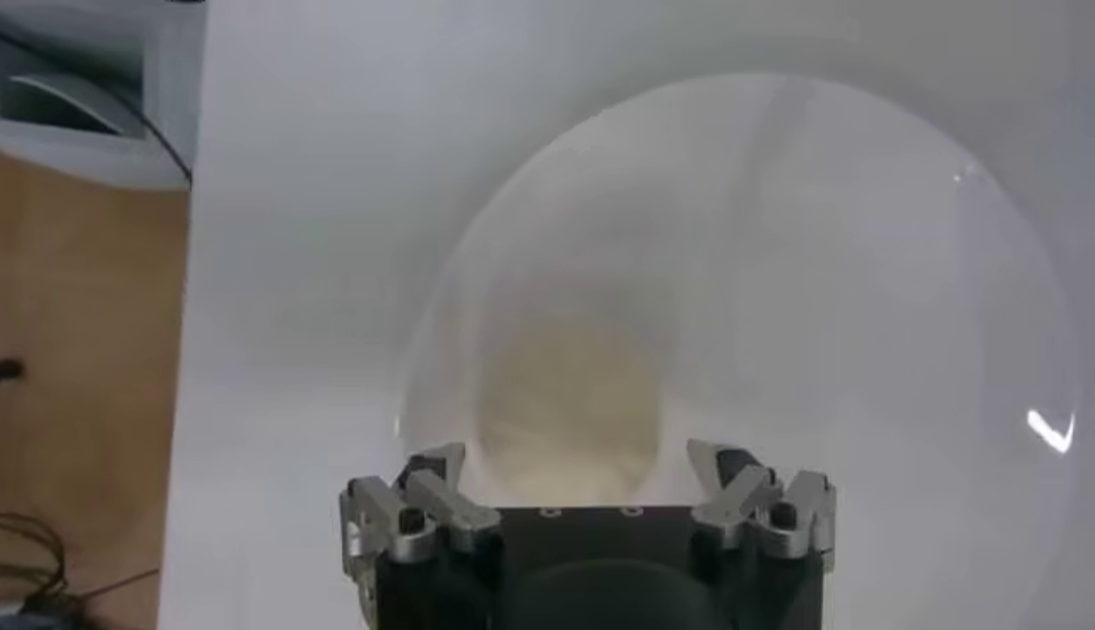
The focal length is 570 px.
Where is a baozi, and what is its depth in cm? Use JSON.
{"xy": [568, 398], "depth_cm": 25.0}
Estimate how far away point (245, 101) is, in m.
0.229
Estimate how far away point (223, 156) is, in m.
0.230
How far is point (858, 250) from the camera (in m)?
0.259
